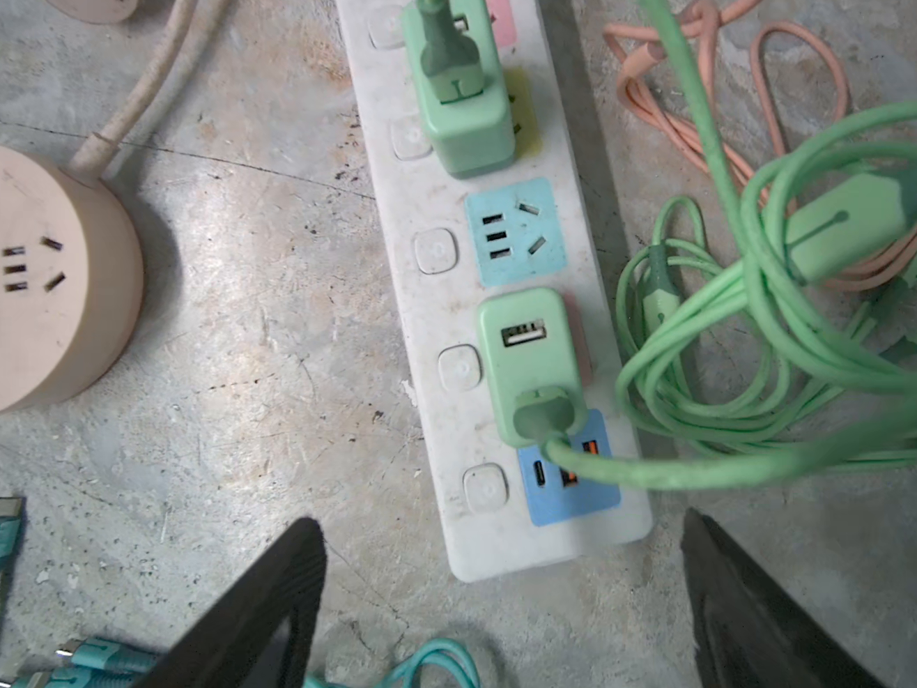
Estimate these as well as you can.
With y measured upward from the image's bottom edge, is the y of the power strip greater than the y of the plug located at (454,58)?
No.
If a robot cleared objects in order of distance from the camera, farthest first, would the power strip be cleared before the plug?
Yes.
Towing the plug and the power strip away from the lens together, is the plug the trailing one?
Yes.
